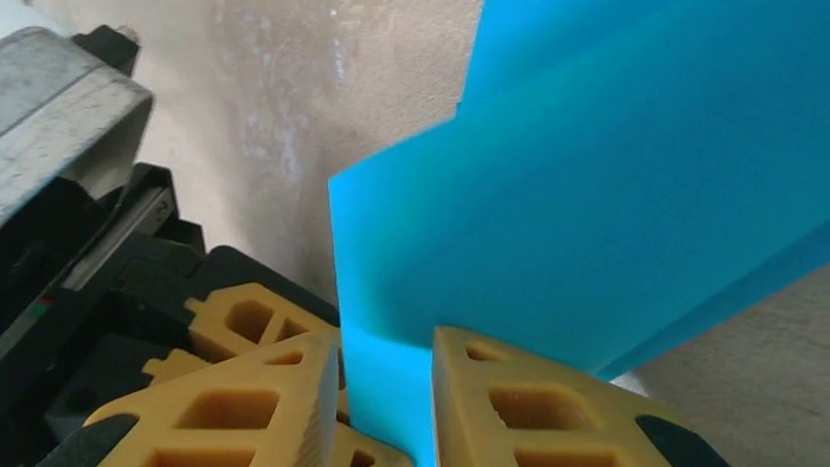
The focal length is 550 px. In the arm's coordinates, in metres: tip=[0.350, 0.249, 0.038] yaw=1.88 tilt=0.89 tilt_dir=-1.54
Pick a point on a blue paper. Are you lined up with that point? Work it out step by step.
Blue paper: at (595, 200)
Going straight down, the gripper lands at: (414, 339)
Gap right in the picture ~ 0.028 m
Gap up in the picture ~ 0.033 m
Picture right, in the arm's axes = (cos(yaw), sin(yaw)) = (cos(1.88), sin(1.88)) = (-0.304, 0.953)
Picture up, in the arm's axes = (-sin(yaw), cos(yaw)) = (-0.953, -0.304)
Move = gap right * picture right + gap up * picture up = 0.028 * (-0.304, 0.953) + 0.033 * (-0.953, -0.304) = (-0.040, 0.017) m
Goal = tip + move = (0.350, 0.249) + (-0.040, 0.017) = (0.310, 0.266) m
Distance to move = sqrt((-0.040)**2 + 0.017**2) = 0.043 m
Lined up (within 0.02 m)? 0.043 >= 0.02, so no
